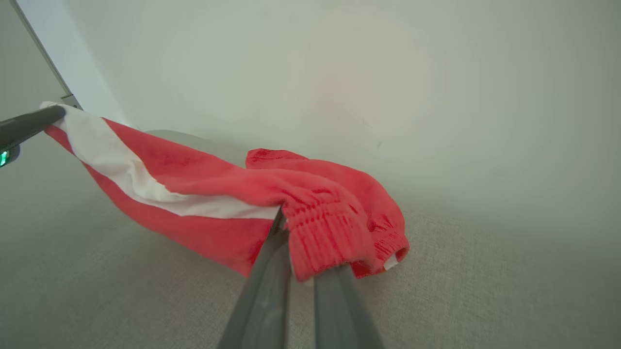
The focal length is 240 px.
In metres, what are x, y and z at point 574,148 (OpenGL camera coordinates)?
(0.311, 0.052, -0.263)

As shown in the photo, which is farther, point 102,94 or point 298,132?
point 102,94

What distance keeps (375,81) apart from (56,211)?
57.9cm

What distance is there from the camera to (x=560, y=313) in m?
0.191

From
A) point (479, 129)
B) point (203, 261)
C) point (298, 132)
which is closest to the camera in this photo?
point (203, 261)

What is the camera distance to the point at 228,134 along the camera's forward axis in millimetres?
626

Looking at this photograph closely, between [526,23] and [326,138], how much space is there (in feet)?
1.002

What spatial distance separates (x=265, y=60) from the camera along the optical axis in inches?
17.56

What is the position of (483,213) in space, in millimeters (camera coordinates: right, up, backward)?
(269, -33, -363)

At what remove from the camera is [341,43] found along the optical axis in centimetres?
35.6

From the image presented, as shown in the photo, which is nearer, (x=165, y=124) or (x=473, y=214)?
(x=473, y=214)

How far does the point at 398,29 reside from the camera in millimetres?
306

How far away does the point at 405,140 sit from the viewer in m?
0.375

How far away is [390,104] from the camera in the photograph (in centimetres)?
36.0

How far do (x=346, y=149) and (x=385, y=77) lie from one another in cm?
14.0

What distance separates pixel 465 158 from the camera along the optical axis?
338 mm

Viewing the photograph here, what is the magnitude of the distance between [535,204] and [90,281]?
1.846 feet
